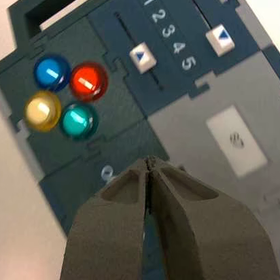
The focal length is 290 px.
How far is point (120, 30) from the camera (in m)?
0.23
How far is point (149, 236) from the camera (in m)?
0.23
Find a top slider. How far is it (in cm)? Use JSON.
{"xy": [220, 39], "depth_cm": 20.6}
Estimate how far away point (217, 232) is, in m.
0.07
